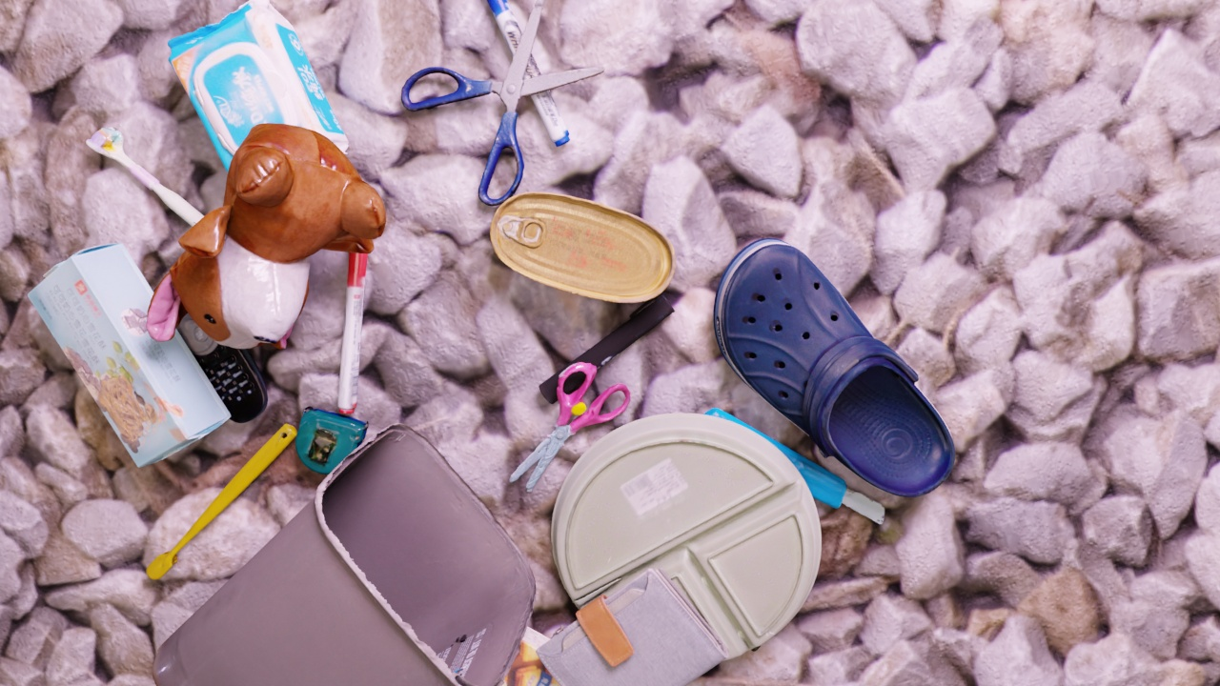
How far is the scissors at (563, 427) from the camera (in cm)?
74.6
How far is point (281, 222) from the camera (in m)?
0.594
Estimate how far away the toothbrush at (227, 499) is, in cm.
77.1
